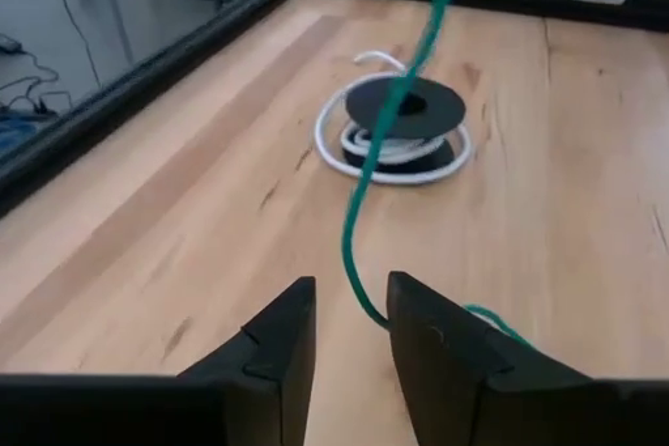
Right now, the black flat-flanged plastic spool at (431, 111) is 157 millimeters from the gripper tips.
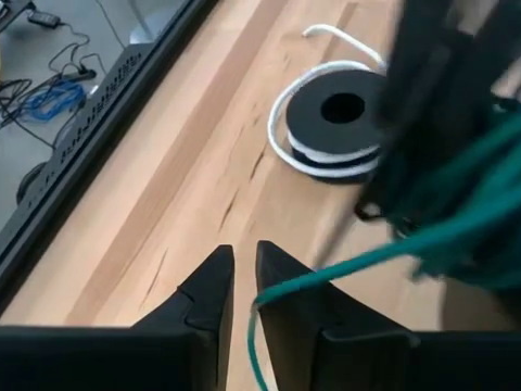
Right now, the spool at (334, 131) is 124 millimeters from the gripper tips.
